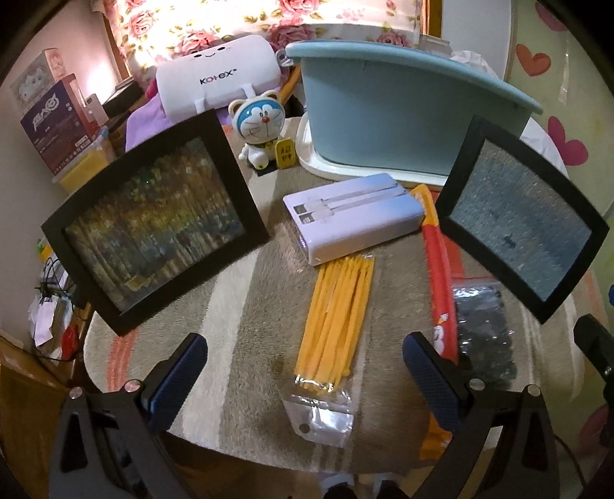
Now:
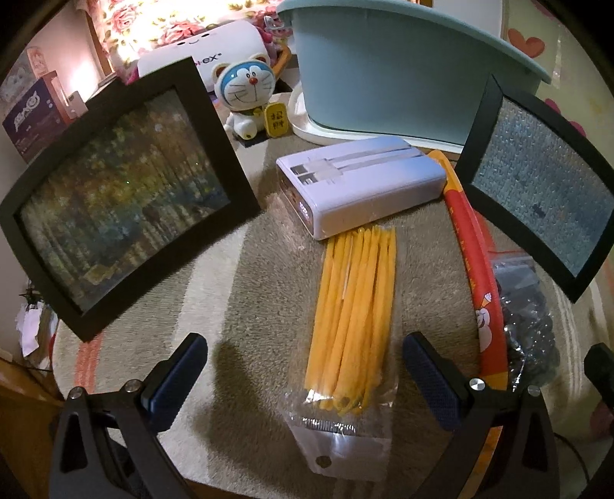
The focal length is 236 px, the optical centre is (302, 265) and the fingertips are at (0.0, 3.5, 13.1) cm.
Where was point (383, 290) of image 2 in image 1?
[357, 307]
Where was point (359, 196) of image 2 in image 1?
[347, 233]
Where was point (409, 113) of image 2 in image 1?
[402, 149]
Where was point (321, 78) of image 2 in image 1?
[325, 119]
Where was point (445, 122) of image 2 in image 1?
[435, 156]
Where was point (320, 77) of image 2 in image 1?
[324, 118]
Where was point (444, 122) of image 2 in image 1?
[434, 156]
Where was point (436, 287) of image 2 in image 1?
[403, 306]
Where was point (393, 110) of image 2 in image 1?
[388, 147]
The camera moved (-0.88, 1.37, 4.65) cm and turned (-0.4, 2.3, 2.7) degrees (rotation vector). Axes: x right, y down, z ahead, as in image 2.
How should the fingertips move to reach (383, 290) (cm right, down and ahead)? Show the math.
Same point in image 1: (357, 307)
Lens distortion: small
Corrected for the turn = (357, 307) rotated by (0.4, -2.3, -2.7) degrees = (349, 303)
Disparity in x = 349 − 383 = -34 px
Pixels from centre = 349 − 302 = 47 px
Depth = (focal length × move right − pixels from centre × move ahead) ÷ disparity = (236 × (-0.88) − 47 × 4.65) ÷ (-34) = (-207.68 − 218.55) ÷ (-34) = -426.23 ÷ (-34) = 12.5 cm
Right of the camera ≈ 4.5 cm
Down from the camera ≈ 1.4 cm
From the fingertips = (right, down, depth) − fingertips = (4.5, 1.4, 12.5) − (0.0, 3.5, 13.1) = (4.5, -2.1, -0.6) cm
Between the fingers? no
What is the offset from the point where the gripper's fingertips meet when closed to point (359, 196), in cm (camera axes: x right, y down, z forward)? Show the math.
Same point in image 1: (347, 233)
Lens distortion: small
Corrected for the turn = (347, 233) rotated by (0.4, -2.3, -2.7) degrees = (336, 230)
Disparity in y = 230 − 196 = 34 px
Pixels from centre = 230 − 265 = -35 px
Depth = (focal length × move down − pixels from centre × move ahead) ÷ disparity = (236 × 1.37 − (-35) × 4.65) ÷ 34 = (323.32 − (-162.75)) ÷ 34 = 486.07 ÷ 34 = 14.3 cm
Right of the camera ≈ 3.6 cm
Down from the camera ≈ -4.4 cm
From the fingertips = (right, down, depth) − fingertips = (3.6, -4.4, 14.3) − (0.0, 3.5, 13.1) = (3.6, -7.9, 1.2) cm
Between the fingers? no
